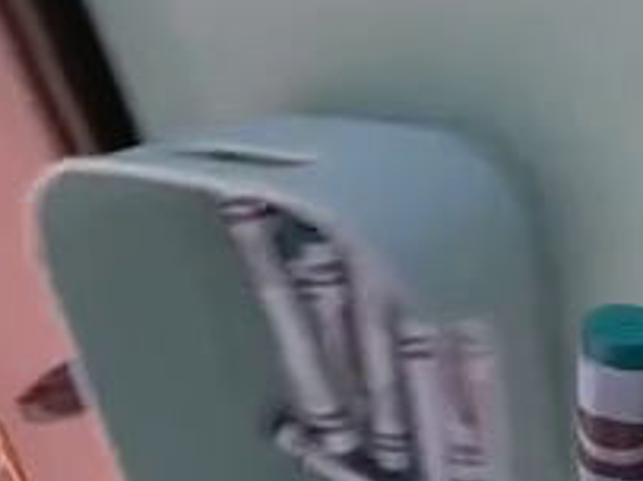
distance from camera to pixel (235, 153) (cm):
19.9
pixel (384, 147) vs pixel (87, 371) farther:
pixel (87, 371)
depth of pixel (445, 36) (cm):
21.6
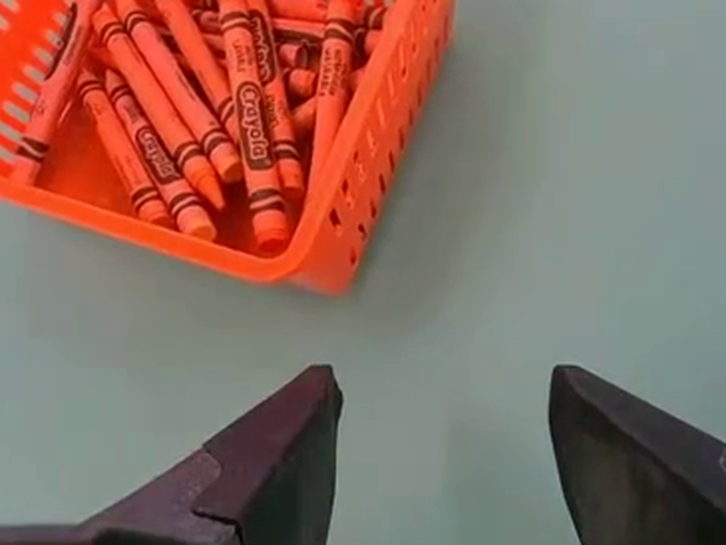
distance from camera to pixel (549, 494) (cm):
14.4
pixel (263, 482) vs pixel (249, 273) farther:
pixel (249, 273)
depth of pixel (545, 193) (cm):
16.9
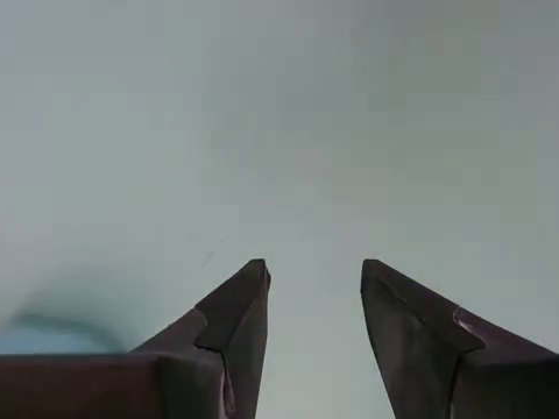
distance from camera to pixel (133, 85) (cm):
16.6
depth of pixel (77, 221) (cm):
20.1
